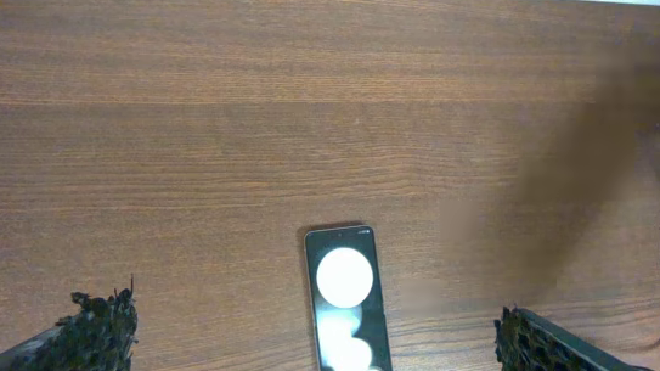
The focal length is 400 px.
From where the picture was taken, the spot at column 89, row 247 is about 34.2 cm away.
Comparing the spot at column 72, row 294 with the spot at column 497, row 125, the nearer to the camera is the spot at column 72, row 294.
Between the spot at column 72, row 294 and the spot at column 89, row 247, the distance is 4.1 cm.
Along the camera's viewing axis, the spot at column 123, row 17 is 38.9 cm out.
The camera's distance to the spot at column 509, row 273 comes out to 43.6 cm.
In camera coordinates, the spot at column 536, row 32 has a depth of 51.6 cm.
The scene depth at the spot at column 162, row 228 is 35.9 cm.
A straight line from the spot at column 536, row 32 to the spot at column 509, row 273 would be 31.5 cm long.
